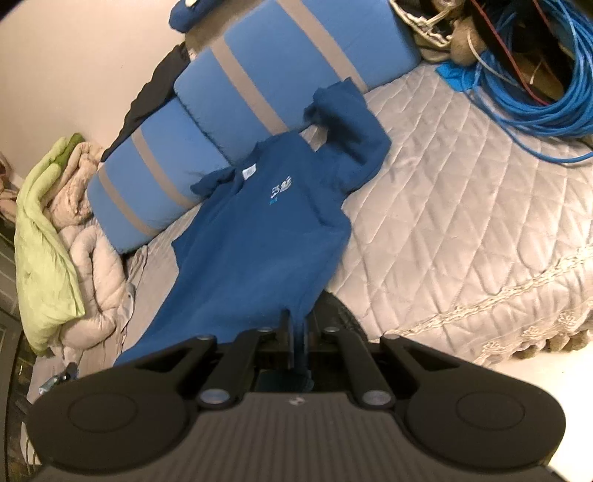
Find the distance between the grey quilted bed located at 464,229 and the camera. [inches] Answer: 11.2 in
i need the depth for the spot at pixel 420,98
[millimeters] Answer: 443 mm
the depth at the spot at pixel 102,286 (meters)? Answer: 0.823 m
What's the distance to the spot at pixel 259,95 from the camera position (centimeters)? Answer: 59.0 cm
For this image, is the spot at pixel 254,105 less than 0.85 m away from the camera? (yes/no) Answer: yes
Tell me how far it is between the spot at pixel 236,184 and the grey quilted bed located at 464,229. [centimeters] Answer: 53.6 cm
